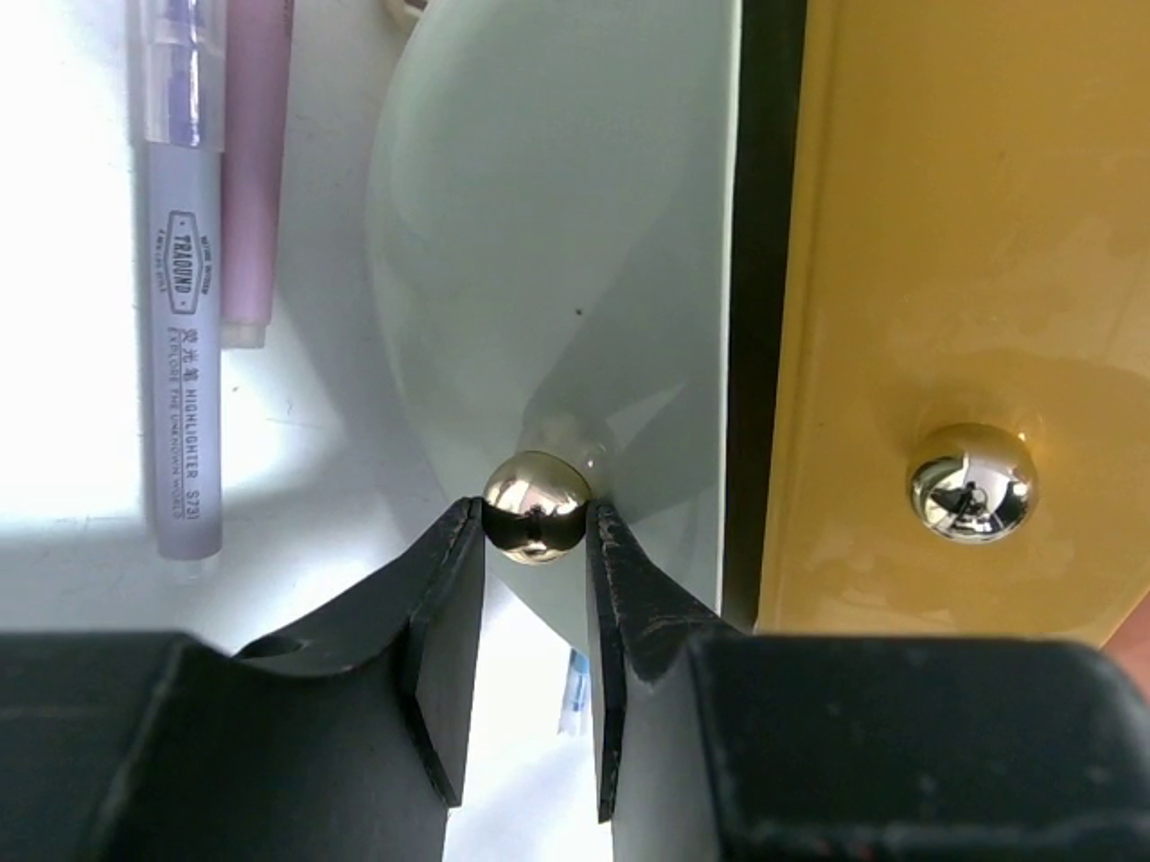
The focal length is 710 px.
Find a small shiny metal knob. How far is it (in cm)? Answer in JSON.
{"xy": [973, 474], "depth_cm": 12.9}
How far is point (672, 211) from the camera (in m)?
0.110
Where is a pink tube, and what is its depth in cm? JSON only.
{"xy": [265, 54], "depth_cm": 12.7}
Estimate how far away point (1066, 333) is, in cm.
11.5
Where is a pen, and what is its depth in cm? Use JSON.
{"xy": [182, 63], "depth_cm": 11.8}
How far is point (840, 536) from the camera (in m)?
0.169
